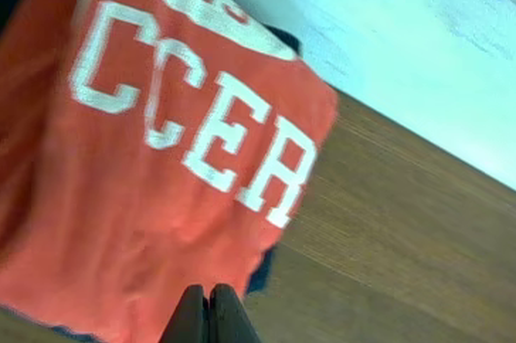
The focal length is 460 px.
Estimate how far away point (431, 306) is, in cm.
40.3
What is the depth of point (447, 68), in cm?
33.3
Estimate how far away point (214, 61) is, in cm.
24.1
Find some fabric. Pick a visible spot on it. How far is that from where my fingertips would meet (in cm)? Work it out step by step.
Where the fingertips would meet: pixel (209, 308), depth ≈ 9.5 cm
Fabric: pixel (97, 189), depth ≈ 22.2 cm
Forward = object depth − fingertip depth = 22.2 − 9.5 = 12.7 cm
Right of the fingertips ≈ -5.5 cm
Down from the fingertips ≈ -1.3 cm
Distance = √(forward² + right² + down²) = √(12.7² + (-5.5)² + (-1.3)²) = 13.9 cm
